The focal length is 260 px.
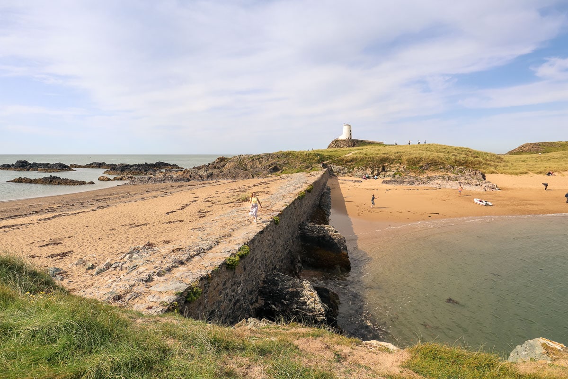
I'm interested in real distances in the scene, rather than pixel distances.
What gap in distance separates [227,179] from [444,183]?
3099 centimetres

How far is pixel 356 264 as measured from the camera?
12008mm

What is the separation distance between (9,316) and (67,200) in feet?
103

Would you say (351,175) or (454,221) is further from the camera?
(351,175)

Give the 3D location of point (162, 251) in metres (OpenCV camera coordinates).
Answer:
(-3.82, 1.94, 8.23)

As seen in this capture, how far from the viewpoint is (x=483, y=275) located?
10797 millimetres

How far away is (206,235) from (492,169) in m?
44.0

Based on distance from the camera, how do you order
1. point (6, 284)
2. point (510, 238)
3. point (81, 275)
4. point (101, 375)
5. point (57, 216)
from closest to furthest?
point (101, 375), point (6, 284), point (81, 275), point (510, 238), point (57, 216)

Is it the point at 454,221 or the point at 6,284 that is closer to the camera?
the point at 6,284

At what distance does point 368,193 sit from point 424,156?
19.7 m

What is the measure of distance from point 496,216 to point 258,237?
20.9m

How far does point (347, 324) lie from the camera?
8.00 m

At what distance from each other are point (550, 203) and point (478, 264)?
2018 cm

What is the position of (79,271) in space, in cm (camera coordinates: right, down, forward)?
(-628, 251, 806)

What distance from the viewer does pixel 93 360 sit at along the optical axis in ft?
9.00

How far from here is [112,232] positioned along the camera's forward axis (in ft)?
42.9

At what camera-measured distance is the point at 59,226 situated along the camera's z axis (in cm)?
1488

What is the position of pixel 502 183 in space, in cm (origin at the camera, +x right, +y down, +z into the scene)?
(2758, -75, 3303)

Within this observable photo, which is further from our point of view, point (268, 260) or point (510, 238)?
point (510, 238)

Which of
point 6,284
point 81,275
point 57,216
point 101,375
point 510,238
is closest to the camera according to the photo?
point 101,375

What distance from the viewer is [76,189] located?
3778cm

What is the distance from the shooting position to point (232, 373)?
3287 mm

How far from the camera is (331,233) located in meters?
12.5
